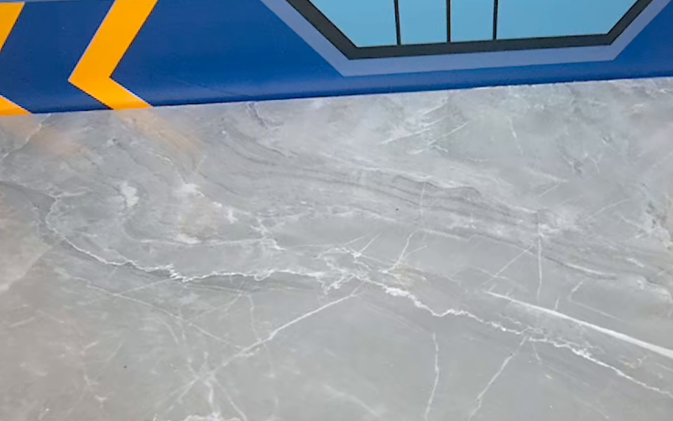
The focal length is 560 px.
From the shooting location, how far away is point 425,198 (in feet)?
1.046

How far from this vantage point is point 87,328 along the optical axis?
277mm

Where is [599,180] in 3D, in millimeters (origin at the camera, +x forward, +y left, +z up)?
(311, -153, 18)

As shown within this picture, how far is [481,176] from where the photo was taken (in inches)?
12.90

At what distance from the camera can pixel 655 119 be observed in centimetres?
35.5

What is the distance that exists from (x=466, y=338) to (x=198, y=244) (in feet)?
0.487

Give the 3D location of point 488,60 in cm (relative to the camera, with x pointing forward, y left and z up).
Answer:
(44.5, -12.0, 10.8)

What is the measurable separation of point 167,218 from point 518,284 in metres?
0.190

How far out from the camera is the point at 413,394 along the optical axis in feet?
0.718

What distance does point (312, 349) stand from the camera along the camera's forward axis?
0.808 feet

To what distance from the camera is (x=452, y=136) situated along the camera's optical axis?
0.366 metres

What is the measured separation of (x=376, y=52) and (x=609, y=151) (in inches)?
7.57

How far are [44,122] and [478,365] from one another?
1.108ft

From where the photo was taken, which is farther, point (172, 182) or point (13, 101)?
point (13, 101)

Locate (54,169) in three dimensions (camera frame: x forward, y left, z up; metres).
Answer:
(0.386, 0.156, 0.017)

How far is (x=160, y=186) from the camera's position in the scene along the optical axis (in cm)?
36.1

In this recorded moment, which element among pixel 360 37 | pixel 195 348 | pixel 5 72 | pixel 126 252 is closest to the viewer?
pixel 195 348

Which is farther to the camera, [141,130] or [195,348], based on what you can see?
[141,130]

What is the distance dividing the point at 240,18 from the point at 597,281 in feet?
1.012

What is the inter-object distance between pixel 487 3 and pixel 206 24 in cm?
19.8

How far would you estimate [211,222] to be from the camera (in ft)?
1.076

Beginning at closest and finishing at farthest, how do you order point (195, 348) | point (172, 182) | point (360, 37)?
point (195, 348) < point (172, 182) < point (360, 37)

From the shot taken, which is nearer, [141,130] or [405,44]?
[141,130]
